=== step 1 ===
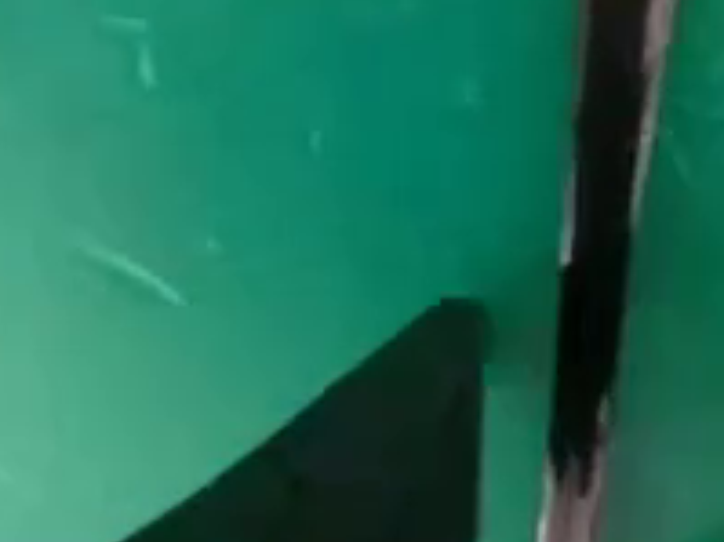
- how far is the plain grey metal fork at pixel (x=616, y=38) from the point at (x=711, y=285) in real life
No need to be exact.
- About 22 millimetres.
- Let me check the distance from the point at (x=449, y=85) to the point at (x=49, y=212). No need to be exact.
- About 37 millimetres.
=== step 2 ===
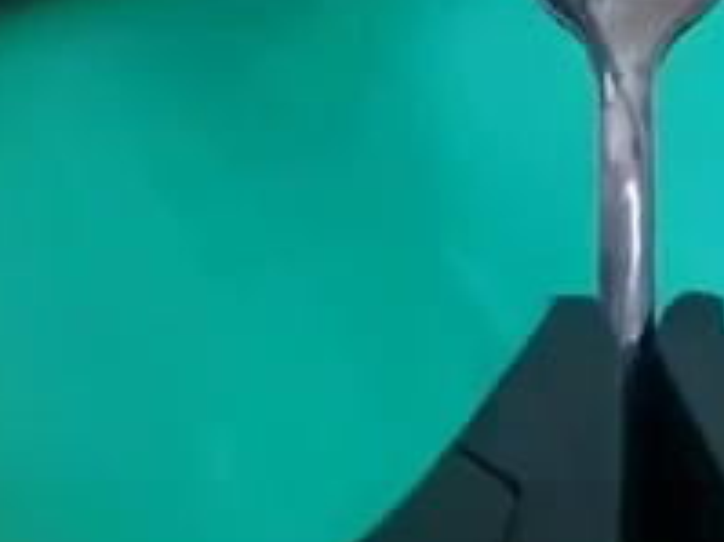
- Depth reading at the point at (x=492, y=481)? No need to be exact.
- About 70 millimetres.
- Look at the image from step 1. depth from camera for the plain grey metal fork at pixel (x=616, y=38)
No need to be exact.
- About 90 millimetres.
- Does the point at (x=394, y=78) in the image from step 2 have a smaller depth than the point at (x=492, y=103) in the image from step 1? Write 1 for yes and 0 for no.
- 0
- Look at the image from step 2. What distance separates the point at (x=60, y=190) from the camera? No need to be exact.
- About 275 millimetres.
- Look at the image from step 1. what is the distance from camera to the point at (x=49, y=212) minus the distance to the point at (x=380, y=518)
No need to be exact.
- About 38 millimetres.
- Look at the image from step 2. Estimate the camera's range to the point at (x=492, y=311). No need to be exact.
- About 238 millimetres.
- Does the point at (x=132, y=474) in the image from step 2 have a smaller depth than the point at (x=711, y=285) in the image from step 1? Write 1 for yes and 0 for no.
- 0
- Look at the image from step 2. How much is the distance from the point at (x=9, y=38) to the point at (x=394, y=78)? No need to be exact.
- About 101 millimetres.
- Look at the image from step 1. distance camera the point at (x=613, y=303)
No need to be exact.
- About 97 millimetres.
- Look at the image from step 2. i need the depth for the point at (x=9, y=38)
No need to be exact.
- About 300 millimetres.
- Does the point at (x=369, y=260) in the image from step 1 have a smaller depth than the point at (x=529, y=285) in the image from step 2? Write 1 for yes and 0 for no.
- 1
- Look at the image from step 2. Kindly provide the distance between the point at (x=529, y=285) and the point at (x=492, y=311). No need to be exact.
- About 9 millimetres.
